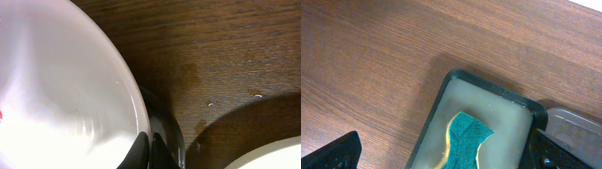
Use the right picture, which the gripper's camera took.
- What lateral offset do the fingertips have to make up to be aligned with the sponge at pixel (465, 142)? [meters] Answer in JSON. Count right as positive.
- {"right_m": 0.031}
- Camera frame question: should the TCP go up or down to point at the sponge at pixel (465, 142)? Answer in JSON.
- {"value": "down"}
